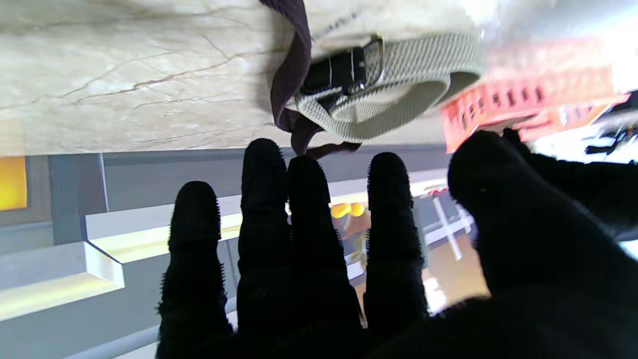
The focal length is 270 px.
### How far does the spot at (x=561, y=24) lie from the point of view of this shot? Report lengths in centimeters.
25.6 cm

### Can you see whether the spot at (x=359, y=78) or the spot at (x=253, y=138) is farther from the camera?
The spot at (x=253, y=138)

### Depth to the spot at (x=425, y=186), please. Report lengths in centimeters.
80.3 cm

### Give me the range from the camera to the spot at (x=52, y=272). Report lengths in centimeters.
30.8 cm

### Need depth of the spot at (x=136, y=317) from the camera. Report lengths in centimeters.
33.9 cm

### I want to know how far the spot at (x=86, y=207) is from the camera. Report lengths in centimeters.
34.8 cm

